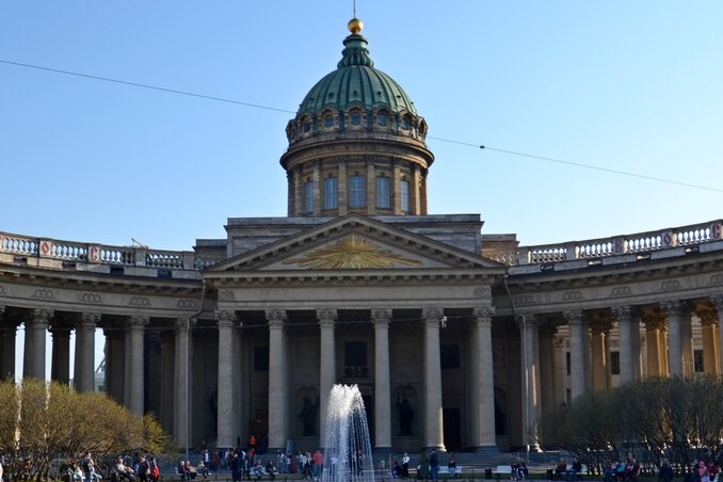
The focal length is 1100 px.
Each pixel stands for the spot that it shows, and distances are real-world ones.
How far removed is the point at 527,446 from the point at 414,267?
1230 centimetres

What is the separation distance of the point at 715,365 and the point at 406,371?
18.9 metres

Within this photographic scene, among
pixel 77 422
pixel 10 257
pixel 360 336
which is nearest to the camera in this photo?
pixel 77 422

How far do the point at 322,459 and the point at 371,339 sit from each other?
19190 millimetres

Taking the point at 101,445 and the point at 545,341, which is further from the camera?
the point at 545,341

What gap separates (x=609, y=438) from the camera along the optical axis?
4854 centimetres

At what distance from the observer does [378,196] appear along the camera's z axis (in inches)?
3142

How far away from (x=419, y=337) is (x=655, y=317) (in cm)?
1468

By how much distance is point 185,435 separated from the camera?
65.2 metres

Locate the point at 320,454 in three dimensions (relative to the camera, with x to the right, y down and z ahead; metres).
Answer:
(-1.97, 10.27, 52.42)

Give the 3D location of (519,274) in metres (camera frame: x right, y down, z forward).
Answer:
(9.54, 2.05, 66.71)

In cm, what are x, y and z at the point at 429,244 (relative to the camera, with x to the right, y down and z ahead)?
(389, 23, 6362)

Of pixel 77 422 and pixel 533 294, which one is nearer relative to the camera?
pixel 77 422

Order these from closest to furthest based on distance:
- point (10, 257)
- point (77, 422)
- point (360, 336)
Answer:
point (77, 422)
point (10, 257)
point (360, 336)

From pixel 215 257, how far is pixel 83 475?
28875mm

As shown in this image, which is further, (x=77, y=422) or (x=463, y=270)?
(x=463, y=270)

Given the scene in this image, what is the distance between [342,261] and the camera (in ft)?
210

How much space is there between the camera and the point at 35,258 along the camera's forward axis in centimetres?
6173

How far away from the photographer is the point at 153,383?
7458 cm

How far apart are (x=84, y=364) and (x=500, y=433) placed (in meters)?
27.4

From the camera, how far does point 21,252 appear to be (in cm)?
6197

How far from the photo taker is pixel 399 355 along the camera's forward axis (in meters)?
71.5

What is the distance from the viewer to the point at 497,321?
70.6 meters
